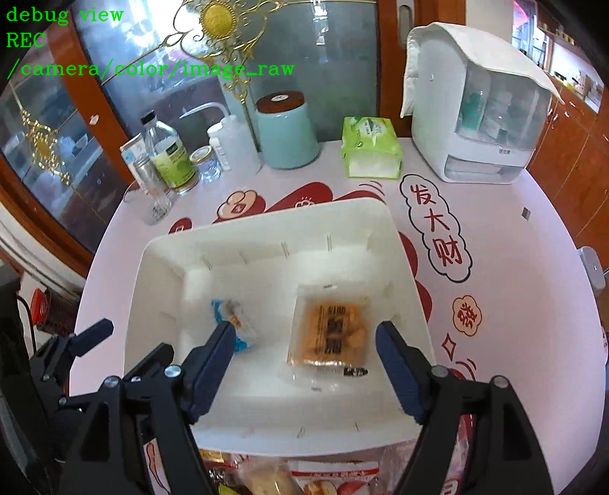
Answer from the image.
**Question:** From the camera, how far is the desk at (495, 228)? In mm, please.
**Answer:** 303 mm

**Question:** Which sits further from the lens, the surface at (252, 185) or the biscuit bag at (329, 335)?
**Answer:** The surface at (252, 185)

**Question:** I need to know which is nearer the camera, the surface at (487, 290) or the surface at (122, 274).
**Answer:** The surface at (487, 290)

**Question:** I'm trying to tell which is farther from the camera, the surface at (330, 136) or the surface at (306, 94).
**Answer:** The surface at (330, 136)

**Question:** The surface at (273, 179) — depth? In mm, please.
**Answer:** 417 mm

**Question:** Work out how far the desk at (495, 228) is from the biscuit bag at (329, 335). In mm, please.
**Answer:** 343 mm

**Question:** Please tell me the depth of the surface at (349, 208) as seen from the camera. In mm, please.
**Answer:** 258 mm

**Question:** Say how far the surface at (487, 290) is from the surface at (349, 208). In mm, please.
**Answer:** 236 mm

